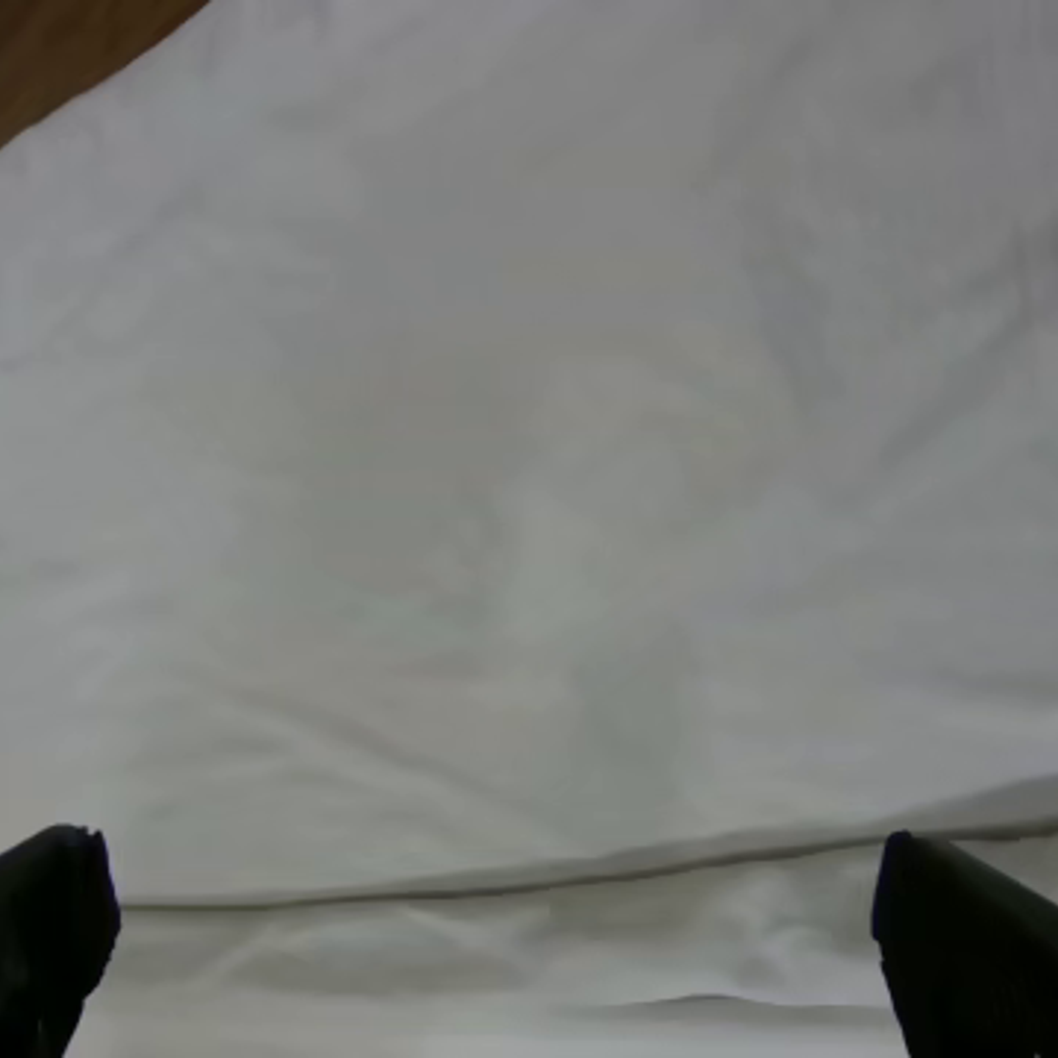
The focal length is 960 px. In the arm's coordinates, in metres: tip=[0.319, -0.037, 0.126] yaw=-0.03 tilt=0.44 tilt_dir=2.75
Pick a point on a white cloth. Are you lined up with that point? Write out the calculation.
White cloth: pixel (539, 456)
Where the gripper would land: (743, 530)
Gap right in the picture ≈ -0.049 m
Gap up in the picture ≈ 0.012 m
Picture right, in the arm's axes = (cos(yaw), sin(yaw)) = (cos(-0.03), sin(-0.03)) = (1.000, -0.030)
Picture up, in the arm's axes = (-sin(yaw), cos(yaw)) = (0.030, 1.000)
Move = gap right × picture right + gap up × picture up = -0.049 × (1.000, -0.030) + 0.012 × (0.030, 1.000) = (-0.049, 0.013) m
Target = tip + move = (0.319, -0.037) + (-0.049, 0.013) = (0.270, -0.024) m
Distance to move = √((-0.049)² + 0.013²) = 0.051 m
Lined up (within 0.02 m)? 0.051 ≥ 0.02, so no
